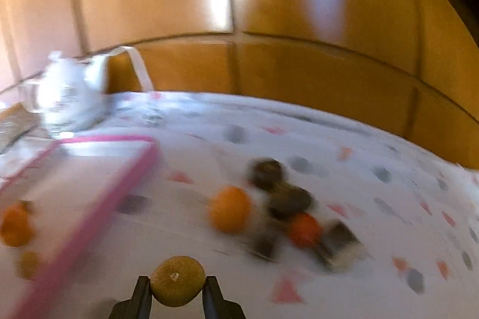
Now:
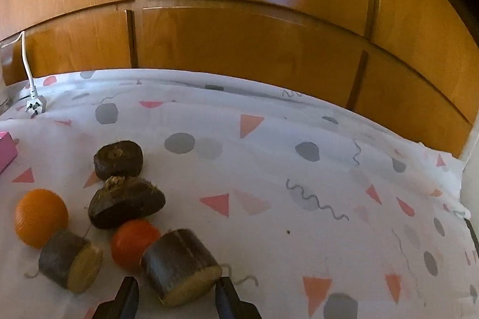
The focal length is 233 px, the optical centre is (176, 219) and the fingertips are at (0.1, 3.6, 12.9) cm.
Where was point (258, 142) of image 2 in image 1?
[351, 167]
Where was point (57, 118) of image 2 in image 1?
[186, 132]
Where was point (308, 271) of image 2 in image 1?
[394, 253]
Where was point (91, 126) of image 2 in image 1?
[223, 143]
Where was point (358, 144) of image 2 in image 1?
[414, 169]
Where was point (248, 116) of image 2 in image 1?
[341, 147]
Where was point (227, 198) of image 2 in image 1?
[341, 205]
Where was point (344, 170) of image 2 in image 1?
[406, 189]
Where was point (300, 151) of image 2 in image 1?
[377, 175]
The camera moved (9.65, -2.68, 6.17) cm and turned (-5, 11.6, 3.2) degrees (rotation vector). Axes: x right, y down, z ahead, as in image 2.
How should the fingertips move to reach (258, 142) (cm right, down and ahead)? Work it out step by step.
In image 1: (351, 167)
Lens distortion: too large to triangulate
Depth ≈ 22.2 cm
Right of the camera ≈ 8.6 cm
Down from the camera ≈ -8.1 cm
From the fingertips = (right, down, depth) - fingertips = (8.6, -8.1, 22.2) - (0.1, 3.6, 12.9) = (8.5, -11.7, 9.3) cm
If I closed now, would that point be between the fingertips? no
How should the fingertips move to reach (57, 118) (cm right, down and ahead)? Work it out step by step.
In image 1: (186, 132)
Lens distortion: too large to triangulate
Depth ≈ 25.3 cm
Right of the camera ≈ -15.5 cm
Down from the camera ≈ -13.2 cm
From the fingertips = (right, down, depth) - fingertips = (-15.5, -13.2, 25.3) - (0.1, 3.6, 12.9) = (-15.6, -16.8, 12.4) cm
If I closed now, would that point be between the fingertips? no
